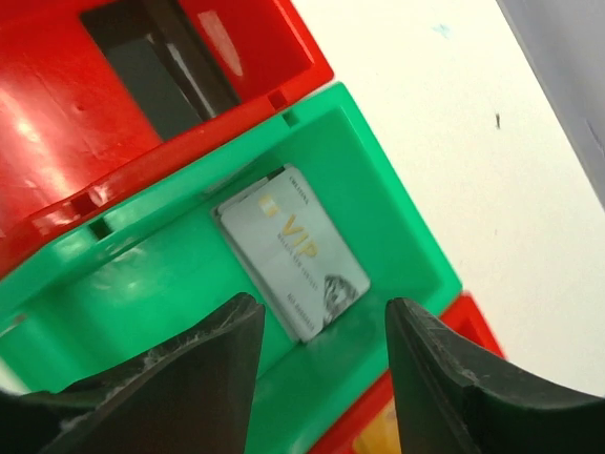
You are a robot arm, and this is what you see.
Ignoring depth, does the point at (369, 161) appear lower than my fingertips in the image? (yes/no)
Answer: no
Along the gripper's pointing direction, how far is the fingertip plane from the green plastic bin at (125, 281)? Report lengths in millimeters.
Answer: 52 millimeters
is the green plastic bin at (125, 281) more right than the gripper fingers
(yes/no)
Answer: no
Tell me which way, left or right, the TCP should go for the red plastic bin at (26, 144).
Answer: left
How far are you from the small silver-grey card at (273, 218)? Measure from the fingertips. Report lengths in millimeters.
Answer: 114 millimeters
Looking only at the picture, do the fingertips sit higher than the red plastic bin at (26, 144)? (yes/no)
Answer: no
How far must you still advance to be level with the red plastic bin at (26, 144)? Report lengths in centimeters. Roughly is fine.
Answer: 10 centimeters
